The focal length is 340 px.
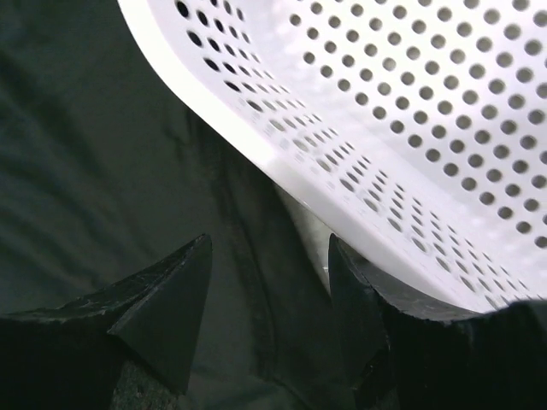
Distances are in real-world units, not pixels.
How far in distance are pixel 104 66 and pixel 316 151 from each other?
6.44 inches

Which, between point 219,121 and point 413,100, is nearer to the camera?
point 219,121

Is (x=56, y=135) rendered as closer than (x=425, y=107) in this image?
No

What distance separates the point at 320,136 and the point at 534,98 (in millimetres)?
106

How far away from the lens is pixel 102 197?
23.4 cm

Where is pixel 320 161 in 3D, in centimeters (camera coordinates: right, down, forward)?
(1.5, -1.6, 12.7)

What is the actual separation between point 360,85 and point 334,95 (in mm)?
14

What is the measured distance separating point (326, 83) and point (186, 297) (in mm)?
128

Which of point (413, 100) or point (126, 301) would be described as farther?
point (413, 100)

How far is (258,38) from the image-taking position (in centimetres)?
17.4

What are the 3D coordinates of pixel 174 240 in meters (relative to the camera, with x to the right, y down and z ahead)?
(-0.072, 0.025, 0.228)

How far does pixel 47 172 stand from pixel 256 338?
19.2cm

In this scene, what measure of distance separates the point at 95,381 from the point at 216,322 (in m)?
0.180

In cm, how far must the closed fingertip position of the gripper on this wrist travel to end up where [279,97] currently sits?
6.8

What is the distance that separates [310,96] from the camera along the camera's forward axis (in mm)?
177

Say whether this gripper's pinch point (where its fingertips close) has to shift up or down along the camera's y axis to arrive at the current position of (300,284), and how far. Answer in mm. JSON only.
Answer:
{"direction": "down", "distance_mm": 33}

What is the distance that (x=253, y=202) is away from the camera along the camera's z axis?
20.8 centimetres

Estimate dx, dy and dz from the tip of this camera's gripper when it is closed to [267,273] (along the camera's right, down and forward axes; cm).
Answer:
(-0.3, 2.7, 6.8)

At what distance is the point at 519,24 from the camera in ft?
0.502

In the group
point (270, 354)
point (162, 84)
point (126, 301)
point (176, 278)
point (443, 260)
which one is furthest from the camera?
point (270, 354)

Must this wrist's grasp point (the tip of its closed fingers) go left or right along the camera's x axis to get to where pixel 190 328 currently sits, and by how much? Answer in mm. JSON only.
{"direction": "left", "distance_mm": 26}

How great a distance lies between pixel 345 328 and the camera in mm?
110

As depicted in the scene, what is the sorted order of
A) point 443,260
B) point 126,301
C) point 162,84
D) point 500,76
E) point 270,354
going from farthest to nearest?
point 270,354 > point 162,84 > point 500,76 > point 443,260 > point 126,301

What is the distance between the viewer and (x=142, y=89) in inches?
8.24

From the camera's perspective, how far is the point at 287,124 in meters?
0.137

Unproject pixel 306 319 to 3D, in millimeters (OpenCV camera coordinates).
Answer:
(17, 76, 218)

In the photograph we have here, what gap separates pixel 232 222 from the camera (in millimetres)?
215
